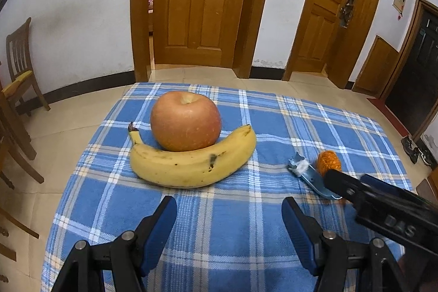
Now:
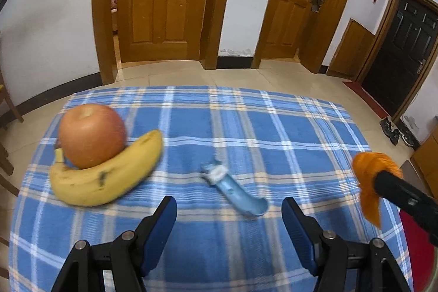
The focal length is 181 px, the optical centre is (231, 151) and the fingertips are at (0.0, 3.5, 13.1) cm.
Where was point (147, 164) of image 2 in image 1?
[249, 152]
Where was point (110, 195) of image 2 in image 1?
[215, 177]
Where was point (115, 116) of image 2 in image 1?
[216, 107]
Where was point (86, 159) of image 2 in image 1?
[190, 142]
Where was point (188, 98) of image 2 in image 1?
[260, 102]
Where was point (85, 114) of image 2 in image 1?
[186, 100]
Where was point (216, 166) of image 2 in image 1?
[300, 160]
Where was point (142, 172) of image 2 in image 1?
[245, 158]
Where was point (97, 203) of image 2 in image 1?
[198, 184]
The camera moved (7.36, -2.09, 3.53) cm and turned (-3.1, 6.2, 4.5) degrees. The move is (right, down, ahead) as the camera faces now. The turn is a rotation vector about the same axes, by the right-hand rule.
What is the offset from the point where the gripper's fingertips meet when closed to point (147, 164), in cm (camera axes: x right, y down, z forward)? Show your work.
In image 1: (249, 152)
Lens distortion: too large to triangulate
Depth ≈ 15.2 cm
Right of the camera ≈ -7.6 cm
Down from the camera ≈ 1.1 cm
Offset = (right, down, depth) - fingertips = (-7.6, 1.1, 15.2) - (0.0, 3.5, 13.1) = (-7.6, -2.4, 2.1) cm
Between the fingers? no
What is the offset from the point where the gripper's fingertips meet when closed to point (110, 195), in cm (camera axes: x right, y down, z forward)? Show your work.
In image 1: (215, 177)
Lens distortion: too large to triangulate
Depth ≈ 12.5 cm
Right of the camera ≈ -10.3 cm
Down from the camera ≈ 3.7 cm
Offset = (right, down, depth) - fingertips = (-10.3, 3.7, 12.5) - (0.0, 3.5, 13.1) = (-10.3, 0.2, -0.6) cm
Between the fingers? no
